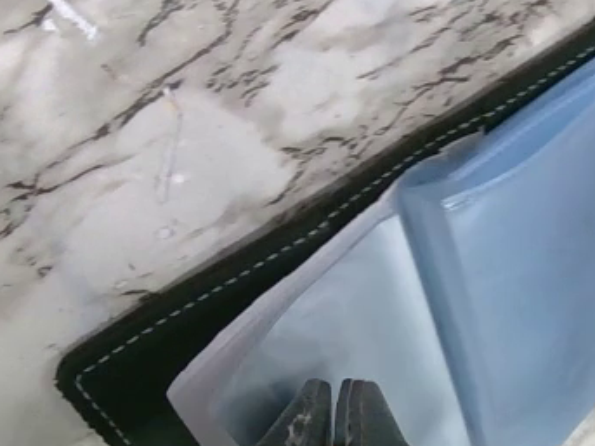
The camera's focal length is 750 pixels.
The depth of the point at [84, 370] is 13.8 cm.
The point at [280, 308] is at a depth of 15.1 cm.
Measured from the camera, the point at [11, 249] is 12.8 cm away.
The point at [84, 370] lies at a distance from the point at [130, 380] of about 0.9 cm.
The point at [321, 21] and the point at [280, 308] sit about 5.5 cm from each other.
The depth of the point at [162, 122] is 13.2 cm.
